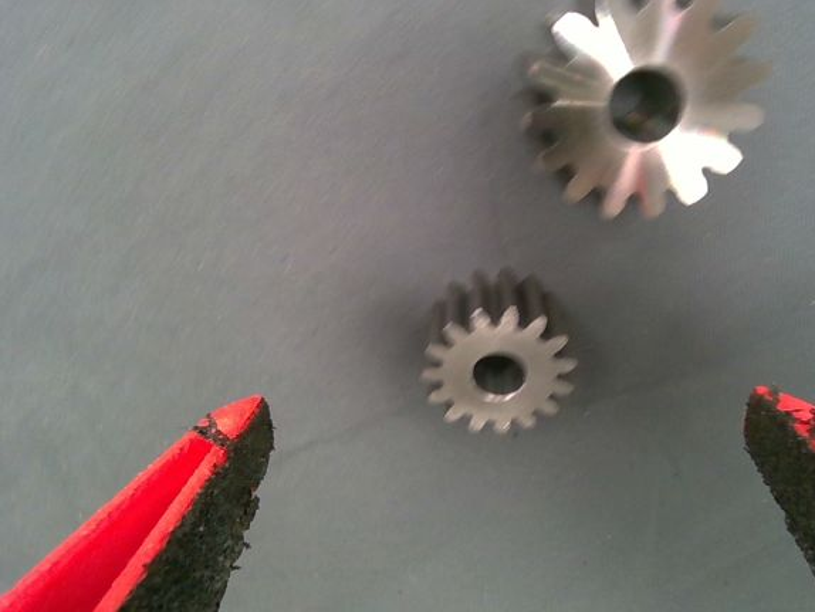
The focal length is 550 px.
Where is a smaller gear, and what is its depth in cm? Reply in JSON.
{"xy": [499, 352], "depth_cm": 16.2}
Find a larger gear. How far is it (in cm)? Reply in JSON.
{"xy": [646, 90], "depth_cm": 12.0}
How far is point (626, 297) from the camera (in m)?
0.169
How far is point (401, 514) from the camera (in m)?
0.211
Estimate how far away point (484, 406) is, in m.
0.157
